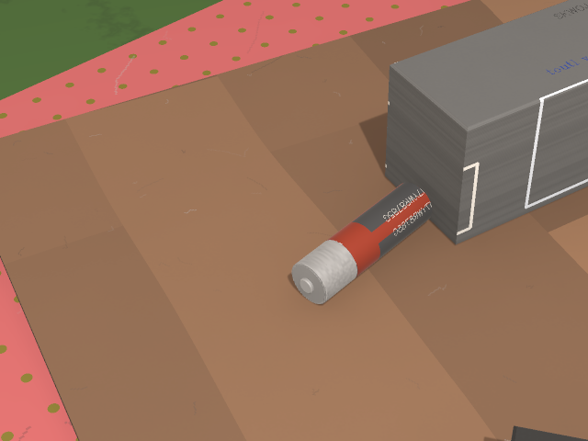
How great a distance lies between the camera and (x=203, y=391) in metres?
0.307

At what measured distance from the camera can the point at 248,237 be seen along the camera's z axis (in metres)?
0.353

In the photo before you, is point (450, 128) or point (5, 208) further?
point (5, 208)

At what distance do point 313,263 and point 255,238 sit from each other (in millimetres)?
35

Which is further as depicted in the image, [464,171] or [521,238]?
[521,238]

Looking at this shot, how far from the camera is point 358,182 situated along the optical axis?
372mm

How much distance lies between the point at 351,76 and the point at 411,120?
0.079m

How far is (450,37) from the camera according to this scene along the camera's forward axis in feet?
1.434

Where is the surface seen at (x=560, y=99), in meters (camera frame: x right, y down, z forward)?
(0.080, -0.036, 0.332)

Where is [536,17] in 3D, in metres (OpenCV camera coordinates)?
(0.079, -0.066, 0.360)

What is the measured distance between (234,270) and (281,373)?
4.4cm

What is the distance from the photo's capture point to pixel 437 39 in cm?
43.6

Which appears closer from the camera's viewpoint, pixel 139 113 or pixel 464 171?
pixel 464 171

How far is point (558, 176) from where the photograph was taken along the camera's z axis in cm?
35.5

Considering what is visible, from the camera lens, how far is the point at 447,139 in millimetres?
329

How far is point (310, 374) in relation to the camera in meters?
0.311

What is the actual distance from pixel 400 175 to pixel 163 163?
8.2 cm
